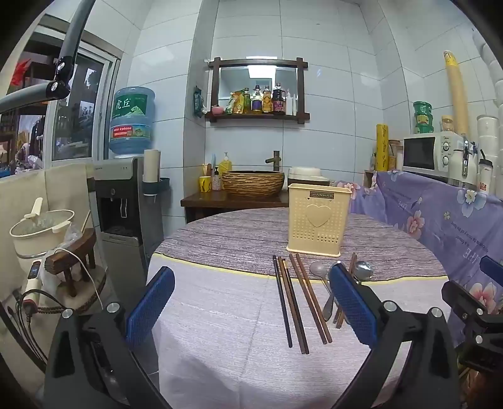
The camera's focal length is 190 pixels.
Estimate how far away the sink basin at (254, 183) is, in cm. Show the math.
Physical size ≈ 14.2 cm
Edge pixels: (252, 196), (253, 170)
Size in the image = √((253 − 252)² + (196 − 170)²) = 26 px
Depth = focal length × physical size / size in the image = 190 × 14.2 / 26 = 103.8 cm
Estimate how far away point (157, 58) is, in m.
0.87
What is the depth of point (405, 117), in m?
0.93
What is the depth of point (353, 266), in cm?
35.7
